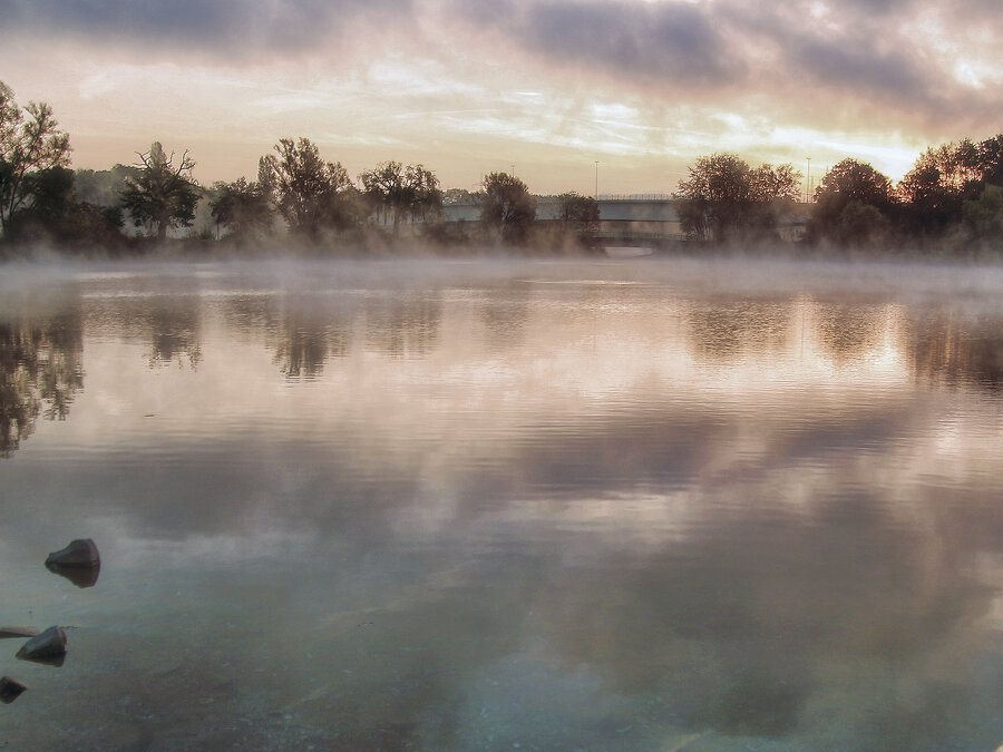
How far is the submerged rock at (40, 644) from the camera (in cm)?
718.4
